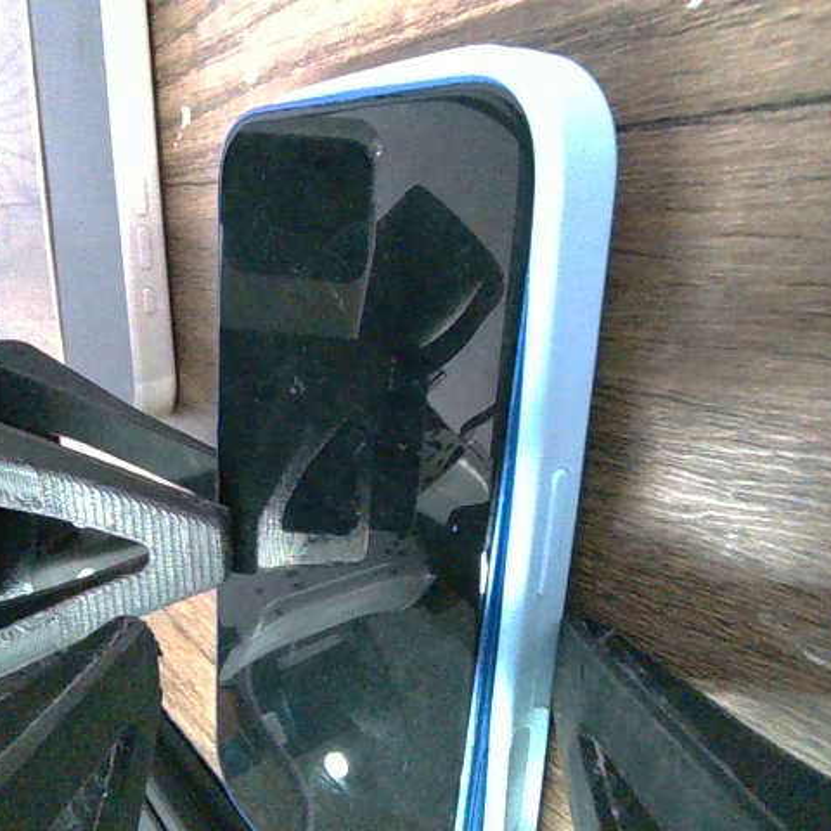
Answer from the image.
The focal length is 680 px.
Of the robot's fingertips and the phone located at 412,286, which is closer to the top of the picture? the phone located at 412,286
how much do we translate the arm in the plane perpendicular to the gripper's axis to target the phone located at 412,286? right by 0.7 centimeters and up by 4.9 centimeters
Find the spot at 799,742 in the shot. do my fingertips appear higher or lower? higher
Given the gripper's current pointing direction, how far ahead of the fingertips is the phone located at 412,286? 1.8 centimeters
